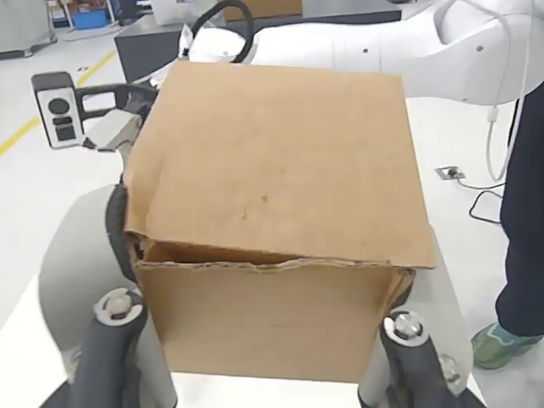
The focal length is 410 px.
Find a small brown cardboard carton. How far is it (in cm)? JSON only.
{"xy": [275, 225], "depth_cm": 10.0}
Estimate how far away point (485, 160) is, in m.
2.153
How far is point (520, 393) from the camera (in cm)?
112.8
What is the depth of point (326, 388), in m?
0.443
